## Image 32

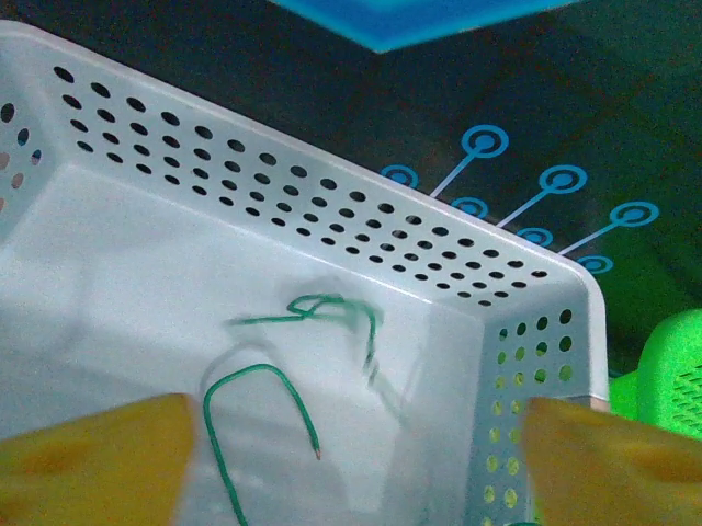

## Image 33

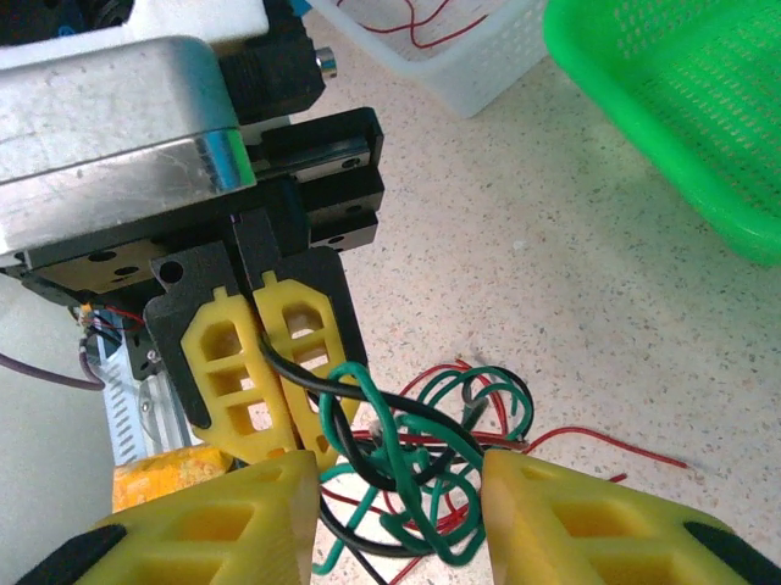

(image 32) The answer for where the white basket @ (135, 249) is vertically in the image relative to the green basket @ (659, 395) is up.
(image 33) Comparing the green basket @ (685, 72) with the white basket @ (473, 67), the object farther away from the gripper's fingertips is the green basket.
